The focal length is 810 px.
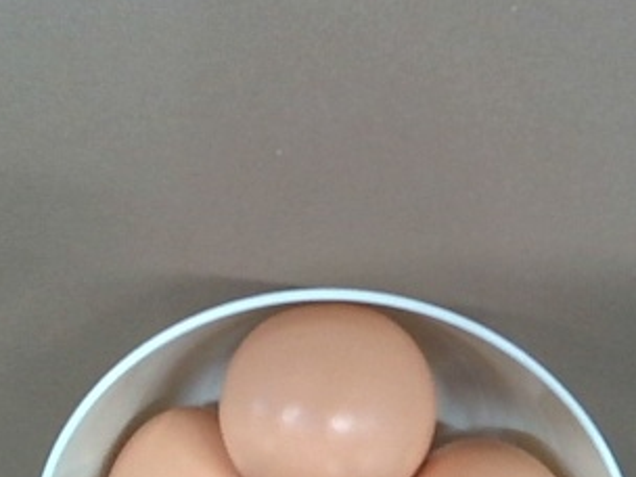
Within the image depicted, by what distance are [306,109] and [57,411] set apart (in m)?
0.10

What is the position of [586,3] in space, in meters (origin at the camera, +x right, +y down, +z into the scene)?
(0.059, -0.052, 0.179)

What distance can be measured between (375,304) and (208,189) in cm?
5.4

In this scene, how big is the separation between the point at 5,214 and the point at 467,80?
0.366ft

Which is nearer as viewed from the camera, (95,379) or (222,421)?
(222,421)

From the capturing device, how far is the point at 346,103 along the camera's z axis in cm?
18.5

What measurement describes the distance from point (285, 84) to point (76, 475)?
0.10 metres

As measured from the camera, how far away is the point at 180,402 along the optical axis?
0.573 ft

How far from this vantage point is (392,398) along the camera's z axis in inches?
5.76

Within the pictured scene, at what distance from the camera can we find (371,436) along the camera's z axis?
0.14 m

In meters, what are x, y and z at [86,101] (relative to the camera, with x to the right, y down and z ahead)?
(-0.053, -0.031, 0.188)

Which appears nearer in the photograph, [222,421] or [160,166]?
[222,421]

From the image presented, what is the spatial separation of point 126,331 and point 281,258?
42mm

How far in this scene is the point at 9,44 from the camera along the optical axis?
0.613 feet

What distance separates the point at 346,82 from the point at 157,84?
4.3 centimetres

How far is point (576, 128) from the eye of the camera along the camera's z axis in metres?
0.18

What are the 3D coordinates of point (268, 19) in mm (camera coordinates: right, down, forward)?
(-11, -48, 183)

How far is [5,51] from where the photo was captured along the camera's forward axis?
18.7 centimetres

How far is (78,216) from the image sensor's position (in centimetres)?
19.2

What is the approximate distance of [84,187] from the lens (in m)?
0.19
